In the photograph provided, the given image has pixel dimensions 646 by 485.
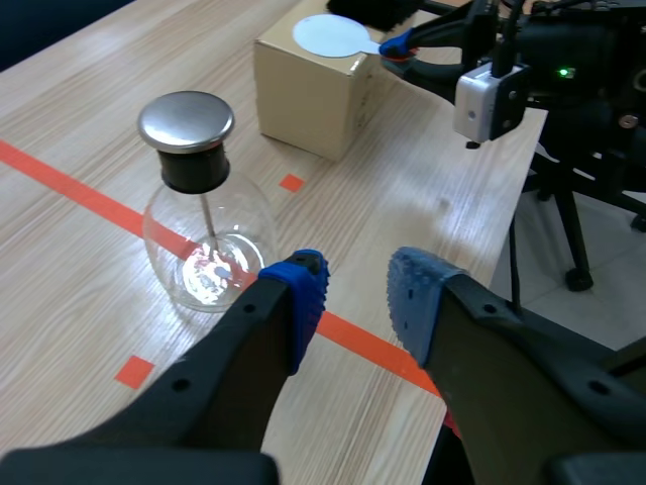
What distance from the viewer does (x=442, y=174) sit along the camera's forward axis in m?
0.41

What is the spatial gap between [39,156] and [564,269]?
132.8 cm

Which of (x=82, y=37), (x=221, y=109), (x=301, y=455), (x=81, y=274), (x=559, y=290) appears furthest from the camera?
(x=559, y=290)

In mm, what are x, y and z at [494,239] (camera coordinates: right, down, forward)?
(158, -10, 370)

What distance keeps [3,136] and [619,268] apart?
1512 millimetres

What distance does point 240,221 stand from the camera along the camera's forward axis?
0.26m

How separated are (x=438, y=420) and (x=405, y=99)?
1.204 feet

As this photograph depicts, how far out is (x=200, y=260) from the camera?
26.1 centimetres

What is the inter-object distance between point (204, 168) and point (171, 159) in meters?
0.02

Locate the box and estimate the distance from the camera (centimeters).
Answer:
(304, 91), 36.5 centimeters

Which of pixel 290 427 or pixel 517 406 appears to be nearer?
pixel 517 406

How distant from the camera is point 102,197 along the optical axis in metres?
0.37

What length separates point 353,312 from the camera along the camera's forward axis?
0.32m

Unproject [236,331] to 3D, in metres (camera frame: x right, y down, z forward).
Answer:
(-0.021, 0.019, 0.092)

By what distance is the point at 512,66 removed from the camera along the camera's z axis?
24.8 centimetres

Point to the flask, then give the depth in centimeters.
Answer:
[207,258], 26.1 centimeters

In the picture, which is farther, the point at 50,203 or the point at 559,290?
the point at 559,290

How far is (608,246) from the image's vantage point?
4.199ft

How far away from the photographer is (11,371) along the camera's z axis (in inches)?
11.00
